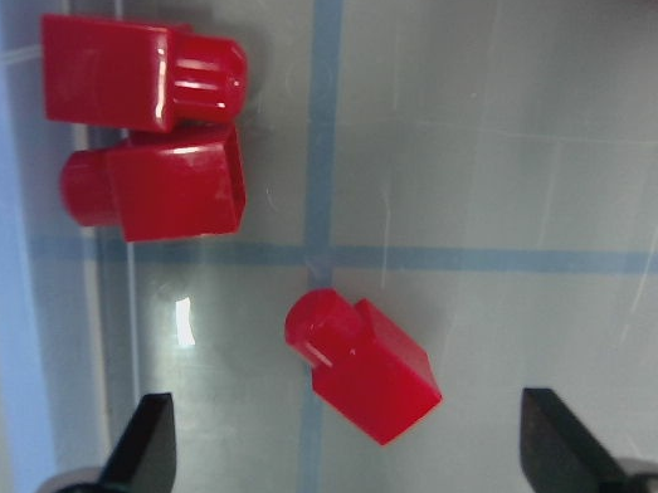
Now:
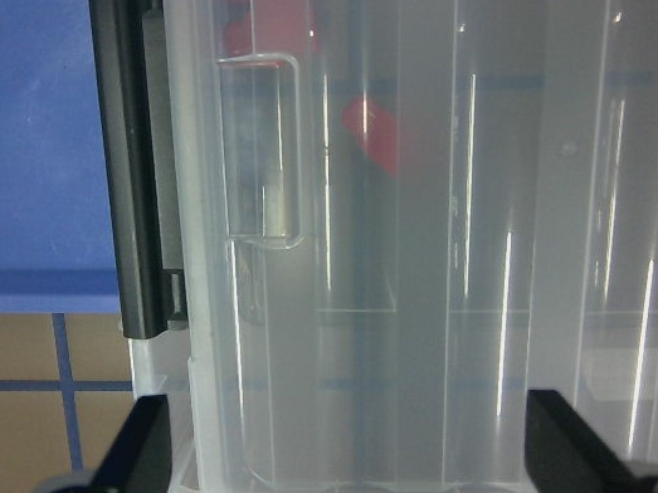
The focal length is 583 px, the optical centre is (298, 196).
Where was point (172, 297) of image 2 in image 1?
out of view
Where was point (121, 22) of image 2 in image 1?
out of view
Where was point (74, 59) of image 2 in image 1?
out of view
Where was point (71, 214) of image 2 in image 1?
out of view
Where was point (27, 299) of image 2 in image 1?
out of view
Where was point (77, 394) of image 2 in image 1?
out of view
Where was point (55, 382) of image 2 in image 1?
out of view
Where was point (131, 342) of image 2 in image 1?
out of view
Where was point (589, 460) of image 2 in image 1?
on the gripper
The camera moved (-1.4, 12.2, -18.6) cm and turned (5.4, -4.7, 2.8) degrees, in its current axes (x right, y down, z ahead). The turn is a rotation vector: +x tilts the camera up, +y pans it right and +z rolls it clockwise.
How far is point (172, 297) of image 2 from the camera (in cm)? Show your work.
Match in image 1: out of view, so can't triangulate
Depth by eye ≈ 27.0 cm
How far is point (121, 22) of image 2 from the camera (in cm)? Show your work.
Match in image 1: out of view, so can't triangulate
Depth by eye ≈ 23.6 cm
